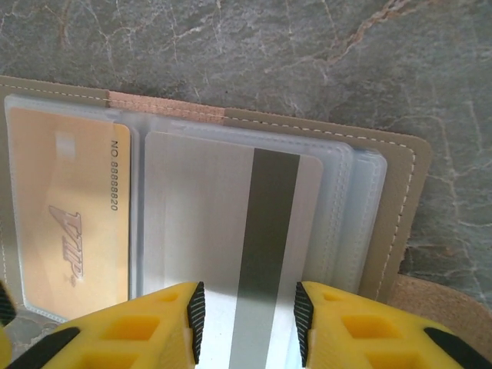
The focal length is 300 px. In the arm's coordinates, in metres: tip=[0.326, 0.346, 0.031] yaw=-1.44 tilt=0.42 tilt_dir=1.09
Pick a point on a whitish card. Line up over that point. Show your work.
Whitish card: at (200, 215)
Going straight down, the gripper lands at: (253, 289)
Gap right in the image ≈ -0.018 m
Gap up in the image ≈ 0.024 m
Image right, in the arm's axes = (cos(yaw), sin(yaw)) = (cos(-1.44), sin(-1.44)) = (0.130, -0.991)
Image up, in the arm's axes = (-sin(yaw), cos(yaw)) = (0.991, 0.130)
Move = gap right * image right + gap up * image up = -0.018 * (0.130, -0.991) + 0.024 * (0.991, 0.130) = (0.021, 0.021) m
New position = tip + move = (0.326, 0.346) + (0.021, 0.021) = (0.347, 0.367) m
Distance to move = sqrt(0.021^2 + 0.021^2) = 0.030 m
Lined up to begin with (within 0.02 m)? 0.030 >= 0.02, so no
